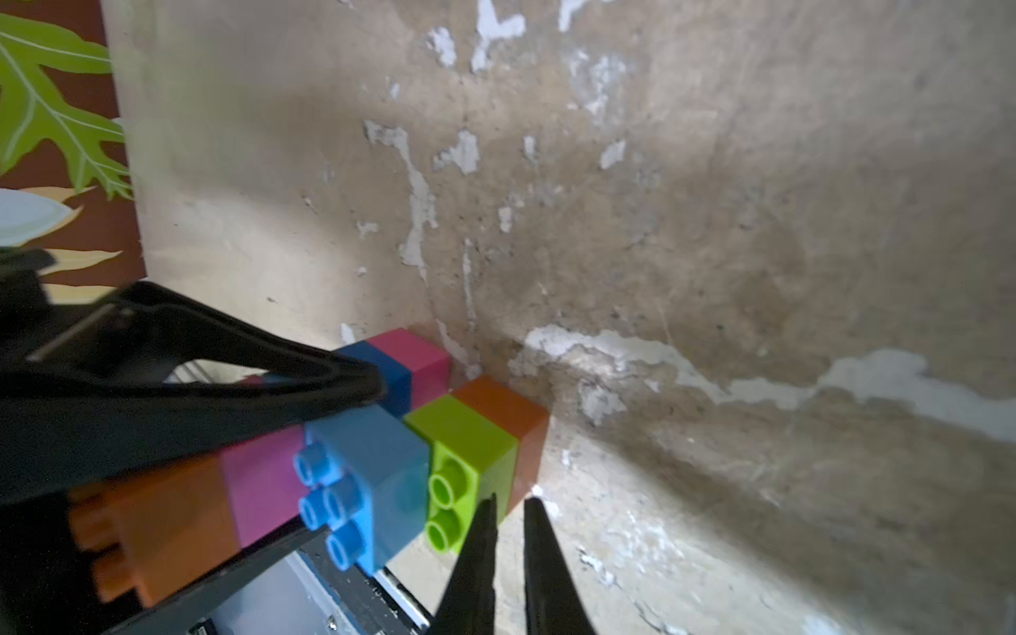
- If I drag the orange-brown brick at (524, 419) straight toward the blue brick at (361, 461), which way does it move in the image, left or right?
- left
- If the camera photo were rotated 360 degrees, which side of the blue brick at (361, 461) would the orange-brown brick at (524, 419) appear on: left or right?
- right
